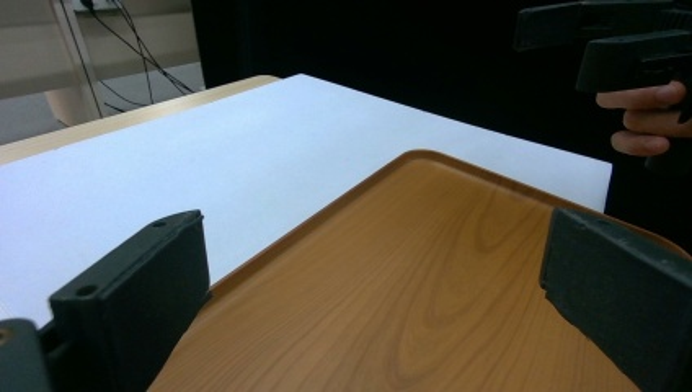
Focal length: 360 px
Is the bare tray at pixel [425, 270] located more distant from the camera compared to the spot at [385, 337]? Yep
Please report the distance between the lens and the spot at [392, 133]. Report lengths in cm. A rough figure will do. ~48 cm
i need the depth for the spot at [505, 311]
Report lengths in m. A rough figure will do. ~0.24 m
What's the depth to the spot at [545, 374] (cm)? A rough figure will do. ~21 cm
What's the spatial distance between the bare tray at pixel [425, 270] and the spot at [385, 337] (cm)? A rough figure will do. ~7 cm
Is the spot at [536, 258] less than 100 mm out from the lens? Nope
